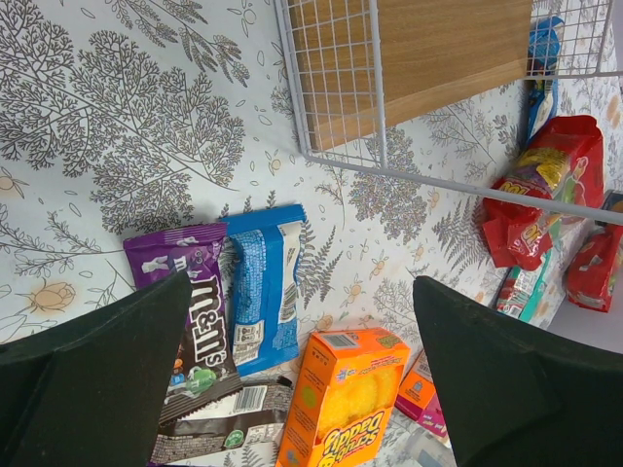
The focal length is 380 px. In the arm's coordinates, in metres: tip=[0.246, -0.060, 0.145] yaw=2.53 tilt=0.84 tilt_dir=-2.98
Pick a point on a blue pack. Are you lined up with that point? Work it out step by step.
Blue pack: at (265, 237)
Spot straight below the gripper: (180, 214)
Gap right in the picture ≈ 0.051 m
Gap up in the picture ≈ -0.020 m
Picture right, in the arm's axes = (cos(yaw), sin(yaw)) = (cos(2.53), sin(2.53)) = (-0.819, 0.574)
Picture up, in the arm's axes = (-sin(yaw), cos(yaw)) = (-0.574, -0.819)
Move = gap right × picture right + gap up × picture up = 0.051 × (-0.819, 0.574) + (-0.020) × (-0.574, -0.819) = (-0.030, 0.046) m
Goal = tip + move = (0.246, -0.060) + (-0.030, 0.046) = (0.216, -0.014) m
Length of the move = √((-0.030)² + 0.046²) = 0.055 m
Lined up (within 0.02 m)? 0.055 ≥ 0.02, so no
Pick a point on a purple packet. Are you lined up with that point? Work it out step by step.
Purple packet: at (204, 377)
Spot straight below the gripper: (180, 214)
Gap right in the picture ≈ 0.001 m
Gap up in the picture ≈ -0.118 m
Picture right, in the arm's axes = (cos(yaw), sin(yaw)) = (cos(2.53), sin(2.53)) = (-0.819, 0.574)
Picture up, in the arm's axes = (-sin(yaw), cos(yaw)) = (-0.574, -0.819)
Move = gap right × picture right + gap up × picture up = 0.001 × (-0.819, 0.574) + (-0.118) × (-0.574, -0.819) = (0.067, 0.097) m
Goal = tip + move = (0.246, -0.060) + (0.067, 0.097) = (0.313, 0.037) m
Length of the move = √(0.067² + 0.097²) = 0.118 m
Lined up (within 0.02 m)? 0.118 ≥ 0.02, so no
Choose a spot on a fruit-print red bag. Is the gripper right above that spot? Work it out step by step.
Fruit-print red bag: at (559, 167)
Spot straight below the gripper: (180, 214)
Gap right in the picture ≈ 0.408 m
Gap up in the picture ≈ 0.002 m
Picture right, in the arm's axes = (cos(yaw), sin(yaw)) = (cos(2.53), sin(2.53)) = (-0.819, 0.574)
Picture up, in the arm's axes = (-sin(yaw), cos(yaw)) = (-0.574, -0.819)
Move = gap right × picture right + gap up × picture up = 0.408 × (-0.819, 0.574) + 0.002 × (-0.574, -0.819) = (-0.335, 0.233) m
Goal = tip + move = (0.246, -0.060) + (-0.335, 0.233) = (-0.089, 0.173) m
Length of the move = √((-0.335)² + 0.233²) = 0.408 m
Lined up (within 0.02 m)? 0.408 ≥ 0.02, so no
